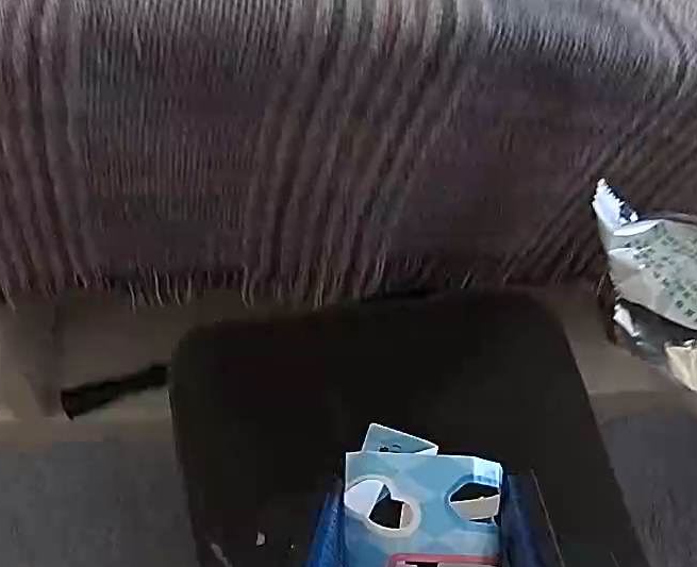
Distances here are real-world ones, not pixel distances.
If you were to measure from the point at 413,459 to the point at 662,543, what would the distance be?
1.619 feet

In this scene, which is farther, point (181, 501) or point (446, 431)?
point (181, 501)

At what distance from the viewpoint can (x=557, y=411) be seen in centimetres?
29.4

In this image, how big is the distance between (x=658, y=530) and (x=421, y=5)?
1.630 ft

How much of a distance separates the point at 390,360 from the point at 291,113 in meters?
0.132

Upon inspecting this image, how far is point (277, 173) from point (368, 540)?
0.152m

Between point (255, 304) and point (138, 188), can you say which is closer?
point (138, 188)

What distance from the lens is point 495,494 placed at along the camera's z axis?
0.119m

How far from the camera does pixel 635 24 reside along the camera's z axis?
203 millimetres

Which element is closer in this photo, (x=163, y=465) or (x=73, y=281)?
(x=73, y=281)

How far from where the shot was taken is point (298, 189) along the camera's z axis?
0.788ft

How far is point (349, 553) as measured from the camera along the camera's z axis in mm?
107

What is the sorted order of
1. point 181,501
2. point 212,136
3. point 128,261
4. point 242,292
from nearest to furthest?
point 212,136 < point 128,261 < point 242,292 < point 181,501

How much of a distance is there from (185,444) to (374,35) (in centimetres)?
17.5

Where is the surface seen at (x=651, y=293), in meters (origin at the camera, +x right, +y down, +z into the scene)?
(0.079, 0.002, 0.160)

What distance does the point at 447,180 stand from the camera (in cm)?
24.5

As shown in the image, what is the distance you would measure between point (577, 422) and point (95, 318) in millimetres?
354

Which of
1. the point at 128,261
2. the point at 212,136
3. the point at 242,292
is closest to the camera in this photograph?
the point at 212,136

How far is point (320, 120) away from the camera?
0.210 meters

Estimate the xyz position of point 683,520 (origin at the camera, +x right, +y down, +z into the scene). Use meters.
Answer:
(0.296, 0.211, 0.504)

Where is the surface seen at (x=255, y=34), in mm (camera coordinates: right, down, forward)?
(-28, -72, 179)

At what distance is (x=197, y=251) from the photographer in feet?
0.870

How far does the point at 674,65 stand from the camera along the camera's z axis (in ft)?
0.660
